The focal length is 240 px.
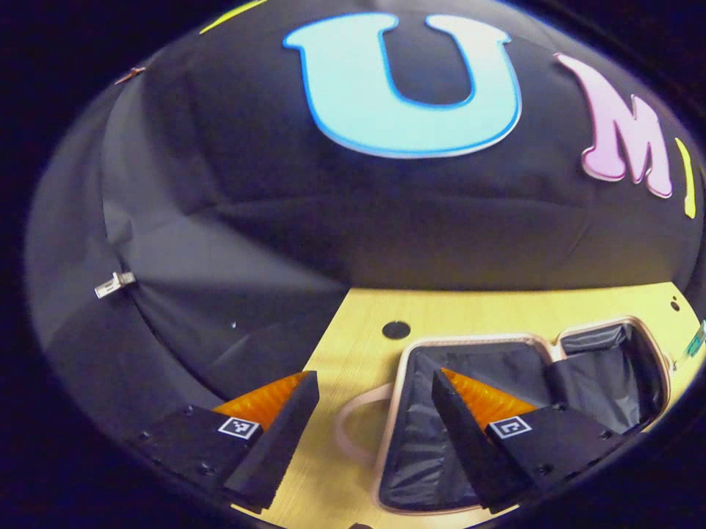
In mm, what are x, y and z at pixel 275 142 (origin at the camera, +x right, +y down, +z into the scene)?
(-116, -195, 285)

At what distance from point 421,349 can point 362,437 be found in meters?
0.170

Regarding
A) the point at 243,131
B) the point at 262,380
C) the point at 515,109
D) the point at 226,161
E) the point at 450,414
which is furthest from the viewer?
the point at 262,380

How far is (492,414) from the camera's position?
0.235 feet

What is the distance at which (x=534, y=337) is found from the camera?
0.855 feet

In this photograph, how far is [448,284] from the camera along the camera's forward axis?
48.1 cm

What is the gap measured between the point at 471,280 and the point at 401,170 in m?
0.303

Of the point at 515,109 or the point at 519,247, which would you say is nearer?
the point at 515,109

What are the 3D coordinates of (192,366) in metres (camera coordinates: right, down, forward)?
(-0.366, 0.247, 0.388)

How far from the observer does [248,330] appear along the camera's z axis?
0.509m

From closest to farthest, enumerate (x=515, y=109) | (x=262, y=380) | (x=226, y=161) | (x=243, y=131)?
(x=515, y=109), (x=243, y=131), (x=226, y=161), (x=262, y=380)

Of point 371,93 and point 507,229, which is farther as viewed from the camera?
point 507,229

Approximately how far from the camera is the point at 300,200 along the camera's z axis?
0.358 meters

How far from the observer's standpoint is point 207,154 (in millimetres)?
301

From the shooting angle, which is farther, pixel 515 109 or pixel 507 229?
pixel 507 229

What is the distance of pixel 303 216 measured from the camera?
385 mm

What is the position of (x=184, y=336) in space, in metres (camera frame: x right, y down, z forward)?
(-0.367, 0.167, 0.393)

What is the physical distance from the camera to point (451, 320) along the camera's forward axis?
431 millimetres

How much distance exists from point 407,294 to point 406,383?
291 mm

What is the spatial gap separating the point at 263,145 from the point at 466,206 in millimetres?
314

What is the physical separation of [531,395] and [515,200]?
31.2cm

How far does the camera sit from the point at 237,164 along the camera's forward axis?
31.6 centimetres

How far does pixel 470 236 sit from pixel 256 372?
0.532 m
